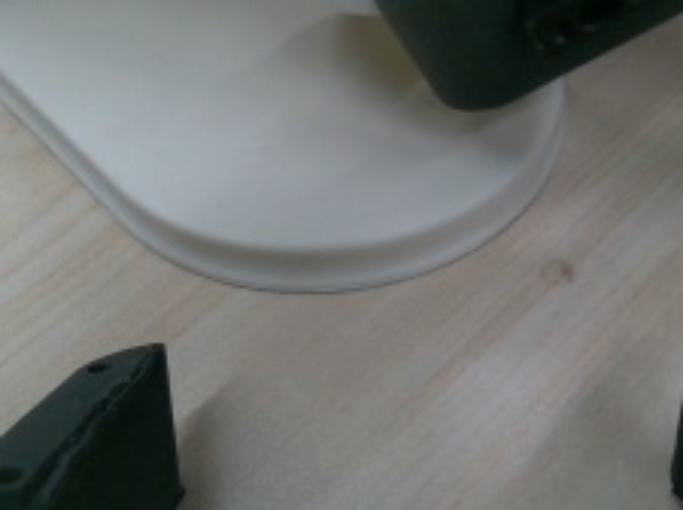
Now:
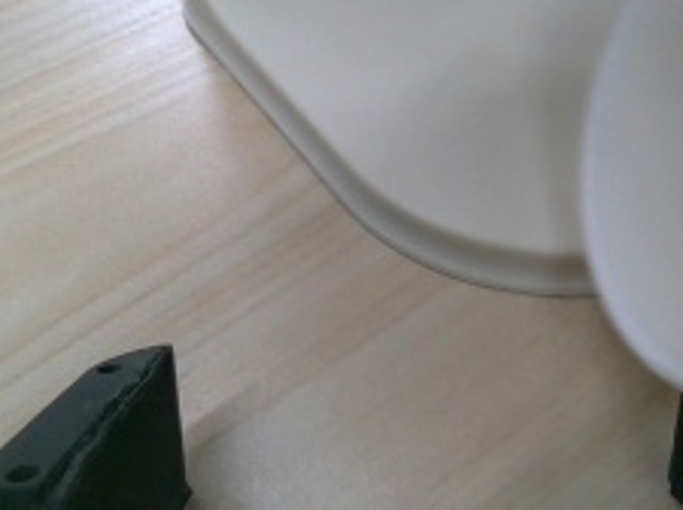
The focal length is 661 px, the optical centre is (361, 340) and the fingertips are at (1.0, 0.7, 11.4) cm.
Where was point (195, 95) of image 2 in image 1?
out of view
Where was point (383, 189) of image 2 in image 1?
[161, 212]
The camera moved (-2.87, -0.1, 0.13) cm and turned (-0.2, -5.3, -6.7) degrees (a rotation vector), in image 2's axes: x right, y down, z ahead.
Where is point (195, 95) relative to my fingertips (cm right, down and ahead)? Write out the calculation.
Match in image 1: out of view, so can't triangulate
Estimated depth ~ 15.1 cm
Right of the camera = (x - centre x) * depth / focal length = (195 - 361) * 15.1 / 661 = -3.8 cm
Down from the camera = (y - centre y) * depth / focal length = (95 - 340) * 15.1 / 661 = -5.6 cm
Offset = (right, down, depth) - fingertips = (-3.8, -5.6, 15.1) - (1.0, 0.7, 11.4) = (-4.8, -6.3, 3.7) cm
Between the fingers? no
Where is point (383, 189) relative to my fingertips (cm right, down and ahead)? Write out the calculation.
Match in image 1: (161, 212)
Lens distortion: small
Without the rotation = (161, 212) rotated by (0.2, 5.3, 6.7) degrees = (242, 194)
Shift in x = 242 - 383 = -141 px
Pixels from centre = 242 - 361 = -119 px
Depth = (focal length * move right - pixels from centre * move ahead) / shift = (661 * (-2.87) - (-119) * 0.13) / (-141) = (-1897.07 - (-15.47)) / (-141) = -1881.6 / (-141) = 13.3 cm
Right of the camera = (x - centre x) * depth / focal length = (383 - 361) * 13.3 / 661 = 0.4 cm
Down from the camera = (y - centre y) * depth / focal length = (189 - 340) * 13.3 / 661 = -3.0 cm
Offset = (right, down, depth) - fingertips = (0.4, -3.0, 13.3) - (1.0, 0.7, 11.4) = (-0.6, -3.7, 1.9) cm
Between the fingers? no
